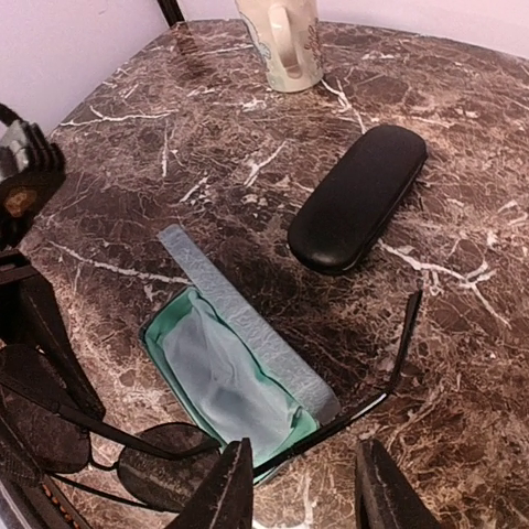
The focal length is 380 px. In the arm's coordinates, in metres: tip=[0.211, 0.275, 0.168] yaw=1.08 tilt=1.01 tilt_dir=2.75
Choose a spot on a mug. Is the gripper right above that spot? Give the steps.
Mug: pixel (282, 27)
Going straight down, the gripper lands at: (345, 466)
Gap right in the image ~ -0.025 m
Gap up in the image ~ 0.362 m
Image right, in the arm's axes = (cos(yaw), sin(yaw)) = (cos(1.08), sin(1.08)) = (0.471, 0.882)
Image up, in the arm's axes = (-sin(yaw), cos(yaw)) = (-0.882, 0.471)
Move = gap right * image right + gap up * image up = -0.025 * (0.471, 0.882) + 0.362 * (-0.882, 0.471) = (-0.331, 0.148) m
Goal = tip + move = (0.211, 0.275) + (-0.331, 0.148) = (-0.120, 0.423) m
Length of the move = sqrt((-0.331)**2 + 0.148**2) = 0.363 m
Lined up (within 0.02 m)? 0.363 >= 0.02, so no
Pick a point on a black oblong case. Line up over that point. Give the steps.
Black oblong case: pixel (343, 217)
Going straight down, the gripper lands at: (345, 466)
Gap right in the image ~ 0.011 m
Gap up in the image ~ 0.177 m
Image right, in the arm's axes = (cos(yaw), sin(yaw)) = (cos(1.08), sin(1.08)) = (0.471, 0.882)
Image up, in the arm's axes = (-sin(yaw), cos(yaw)) = (-0.882, 0.471)
Move = gap right * image right + gap up * image up = 0.011 * (0.471, 0.882) + 0.177 * (-0.882, 0.471) = (-0.151, 0.093) m
Goal = tip + move = (0.211, 0.275) + (-0.151, 0.093) = (0.060, 0.368) m
Length of the move = sqrt((-0.151)**2 + 0.093**2) = 0.177 m
Lined up before moving (within 0.02 m)? 0.177 >= 0.02, so no
